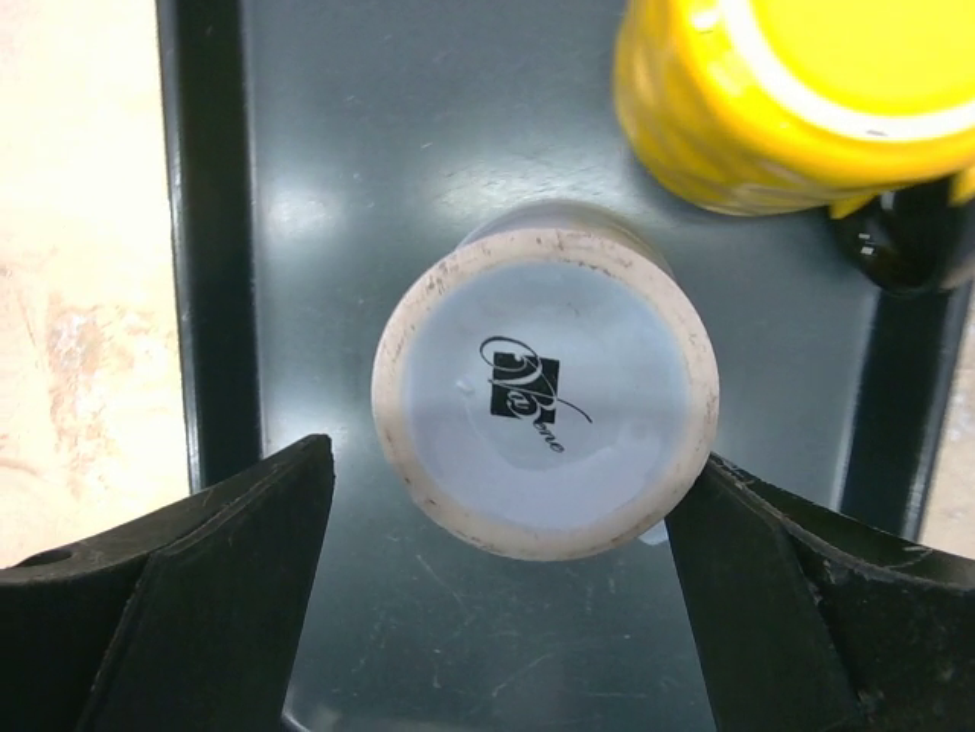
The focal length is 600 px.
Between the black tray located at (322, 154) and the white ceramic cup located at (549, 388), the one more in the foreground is the white ceramic cup.
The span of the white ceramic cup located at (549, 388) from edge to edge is 6.1 centimetres.
